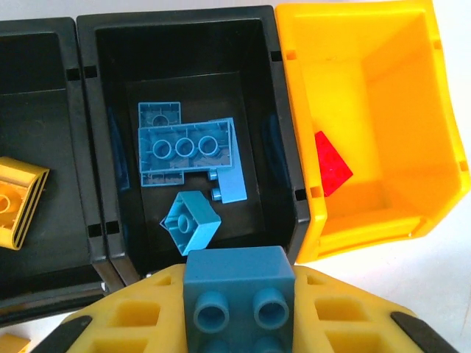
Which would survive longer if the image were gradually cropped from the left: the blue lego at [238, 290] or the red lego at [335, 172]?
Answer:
the red lego
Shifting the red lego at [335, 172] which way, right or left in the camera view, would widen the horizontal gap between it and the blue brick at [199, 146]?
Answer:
right
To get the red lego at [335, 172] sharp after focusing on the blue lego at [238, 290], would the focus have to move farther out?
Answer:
yes
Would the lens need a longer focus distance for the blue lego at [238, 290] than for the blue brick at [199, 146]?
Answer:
no
